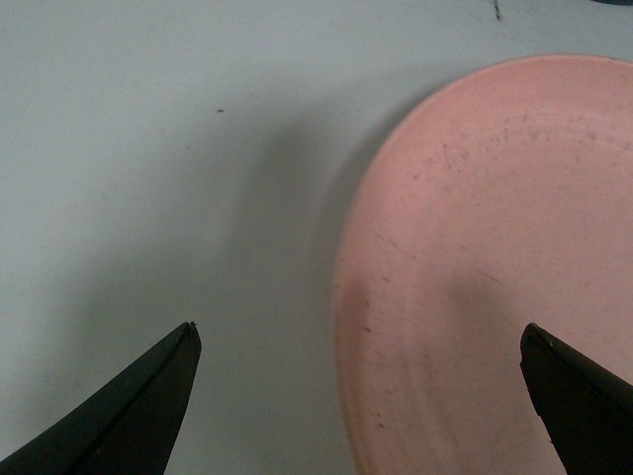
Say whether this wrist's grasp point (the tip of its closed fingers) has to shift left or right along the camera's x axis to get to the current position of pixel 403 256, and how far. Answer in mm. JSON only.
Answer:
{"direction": "right", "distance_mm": 23}

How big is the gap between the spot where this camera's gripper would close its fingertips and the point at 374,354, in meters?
0.035

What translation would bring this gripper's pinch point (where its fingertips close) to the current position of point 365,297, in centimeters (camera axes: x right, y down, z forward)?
(0.8, -0.3, 3.5)

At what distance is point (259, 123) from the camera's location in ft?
0.565

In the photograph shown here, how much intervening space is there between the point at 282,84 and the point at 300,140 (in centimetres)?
3.1

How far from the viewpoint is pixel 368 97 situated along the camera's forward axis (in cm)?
18.2

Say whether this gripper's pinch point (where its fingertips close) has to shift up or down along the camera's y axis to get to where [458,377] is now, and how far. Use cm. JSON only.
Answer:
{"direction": "down", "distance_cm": 2.6}

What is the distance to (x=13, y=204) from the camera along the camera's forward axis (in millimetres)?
148

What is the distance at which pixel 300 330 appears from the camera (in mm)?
144

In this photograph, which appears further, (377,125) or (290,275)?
(377,125)

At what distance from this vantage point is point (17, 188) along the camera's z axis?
150 mm

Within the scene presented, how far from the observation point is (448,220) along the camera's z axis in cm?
15.9

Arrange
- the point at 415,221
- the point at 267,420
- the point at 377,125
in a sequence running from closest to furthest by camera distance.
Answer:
the point at 267,420
the point at 415,221
the point at 377,125

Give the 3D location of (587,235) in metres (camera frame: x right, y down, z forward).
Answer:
(0.116, -0.004, 0.168)

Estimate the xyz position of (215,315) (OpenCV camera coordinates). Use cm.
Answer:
(-3.7, 2.6, 14.3)

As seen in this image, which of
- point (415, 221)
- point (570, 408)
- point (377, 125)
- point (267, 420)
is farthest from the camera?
point (377, 125)

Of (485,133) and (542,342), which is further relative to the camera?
(485,133)

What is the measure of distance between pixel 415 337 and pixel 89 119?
15.7 centimetres

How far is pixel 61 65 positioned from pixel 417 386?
0.643 feet

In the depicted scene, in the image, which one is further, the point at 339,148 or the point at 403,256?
the point at 339,148

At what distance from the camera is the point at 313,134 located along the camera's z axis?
0.567 feet

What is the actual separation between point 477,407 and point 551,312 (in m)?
0.051

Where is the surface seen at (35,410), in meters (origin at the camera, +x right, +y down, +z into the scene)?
(-0.091, 0.054, 0.126)

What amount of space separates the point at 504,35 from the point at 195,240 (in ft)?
0.631

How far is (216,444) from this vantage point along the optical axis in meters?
0.129

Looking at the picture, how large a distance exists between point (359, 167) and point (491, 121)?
0.060 m

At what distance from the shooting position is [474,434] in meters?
0.131
